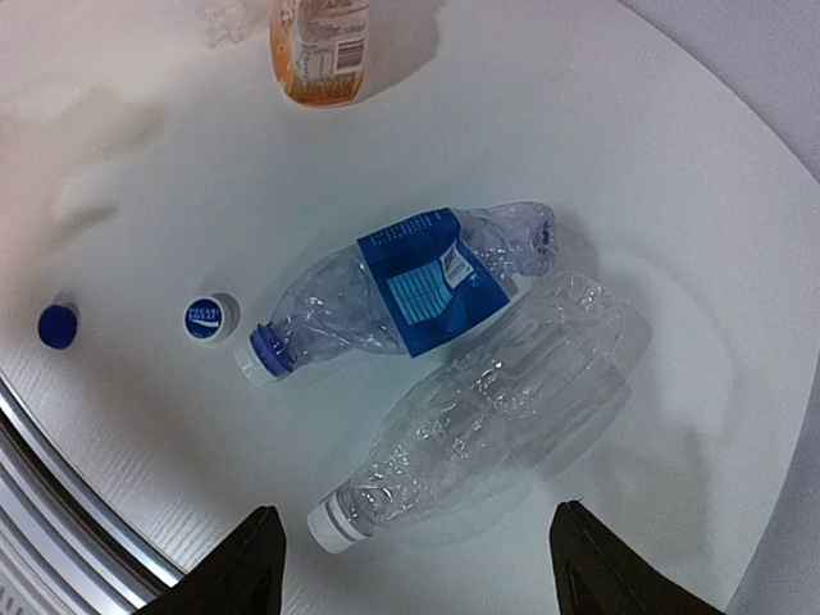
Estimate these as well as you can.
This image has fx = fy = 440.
If x increases rightward in the image, is the image x of the blue cap @ 58,319 minus the image x of the orange bottle @ 317,35 positive or negative?
Answer: Negative.
If the orange bottle @ 317,35 were pushed toward the left edge of the photo, would it get horizontally farther from the blue cap @ 58,319?
Answer: No.
Judged from the camera's view, is the sentence 'the white cap @ 335,532 is not on the gripper's right' false or true?
Answer: True.
